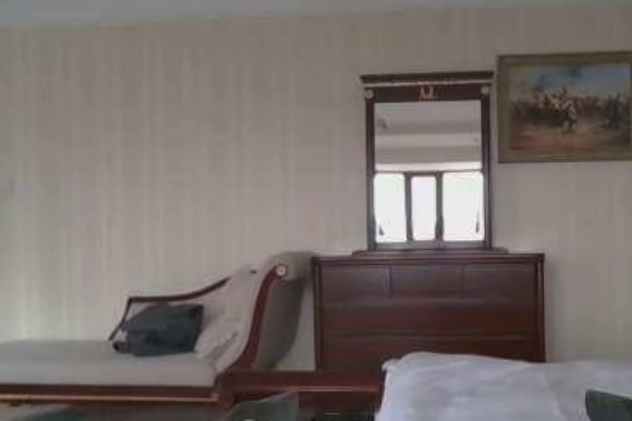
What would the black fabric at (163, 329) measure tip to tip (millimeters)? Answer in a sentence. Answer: At its longest, the black fabric at (163, 329) measures roughly 380 millimeters.
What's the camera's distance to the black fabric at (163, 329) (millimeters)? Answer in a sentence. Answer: The depth of the black fabric at (163, 329) is 3254 millimeters.
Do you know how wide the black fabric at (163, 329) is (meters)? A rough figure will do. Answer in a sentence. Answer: Width-wise, the black fabric at (163, 329) comes in at 0.27 meters.
